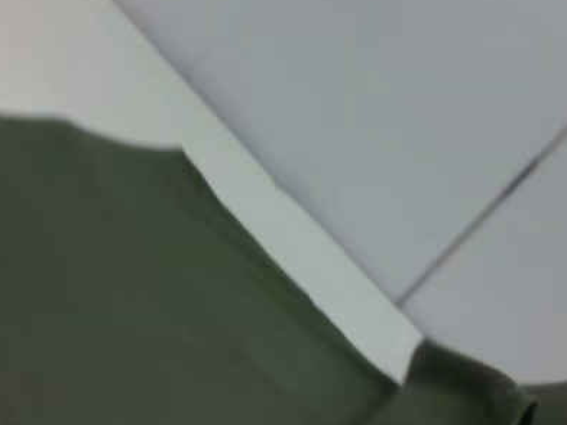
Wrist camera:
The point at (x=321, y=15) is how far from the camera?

around 102.0 cm

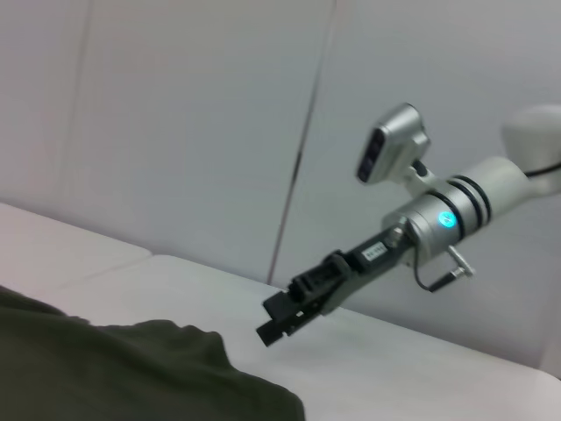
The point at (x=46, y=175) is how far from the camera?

around 89.9 cm

